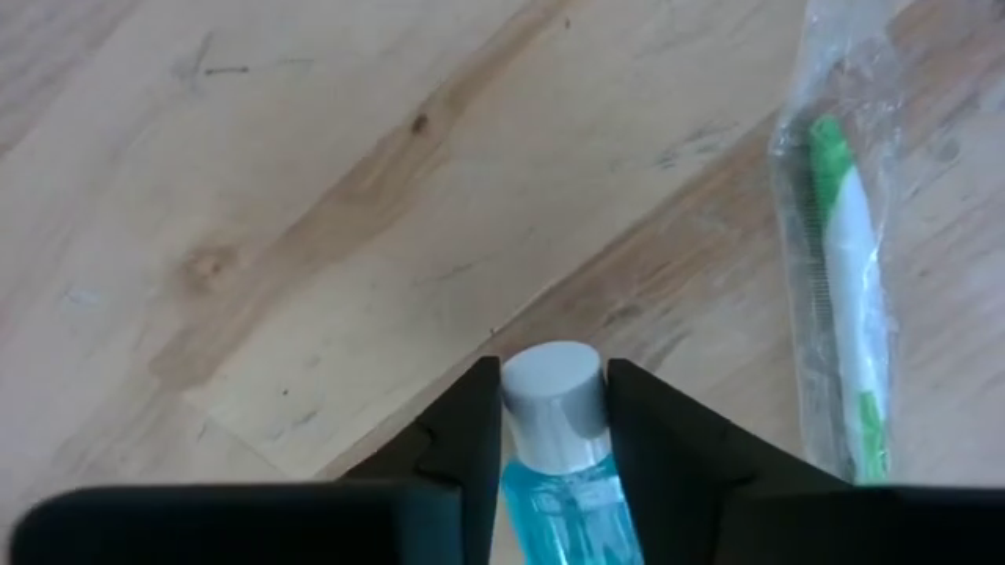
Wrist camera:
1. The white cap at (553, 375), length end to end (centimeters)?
2.6 cm.
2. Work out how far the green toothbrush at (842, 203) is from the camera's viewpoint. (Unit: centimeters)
10.2 cm.
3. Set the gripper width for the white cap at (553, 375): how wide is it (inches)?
0.7 in.
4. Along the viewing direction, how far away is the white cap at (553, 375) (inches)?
3.8 in.
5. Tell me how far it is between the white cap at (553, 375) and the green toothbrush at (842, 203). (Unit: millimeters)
68 mm.
